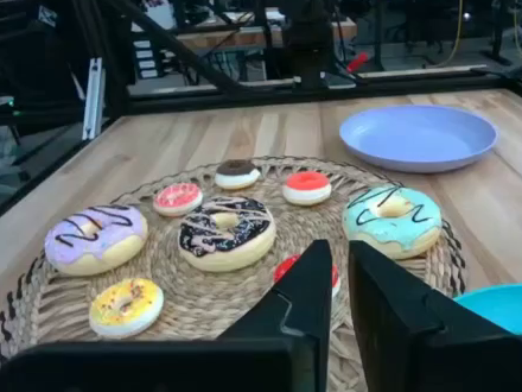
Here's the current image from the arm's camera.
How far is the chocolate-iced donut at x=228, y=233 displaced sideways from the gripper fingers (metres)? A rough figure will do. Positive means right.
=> -0.07
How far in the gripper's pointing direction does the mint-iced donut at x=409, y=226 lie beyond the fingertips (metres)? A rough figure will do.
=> 0.18
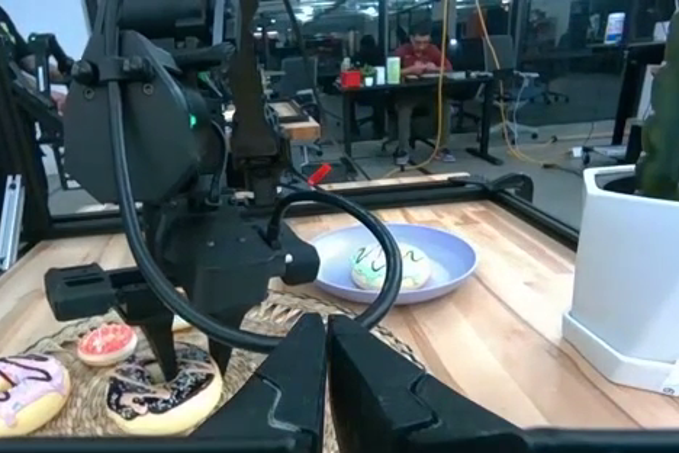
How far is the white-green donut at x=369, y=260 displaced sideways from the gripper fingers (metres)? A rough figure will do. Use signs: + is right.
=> +0.07
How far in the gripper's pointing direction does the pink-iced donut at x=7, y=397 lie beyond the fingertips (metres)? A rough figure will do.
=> 0.17
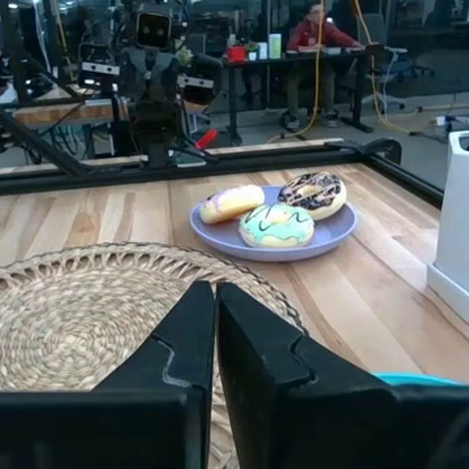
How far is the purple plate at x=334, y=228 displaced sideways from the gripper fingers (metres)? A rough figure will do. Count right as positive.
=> +0.17
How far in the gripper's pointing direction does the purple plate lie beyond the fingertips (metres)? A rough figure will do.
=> 0.37
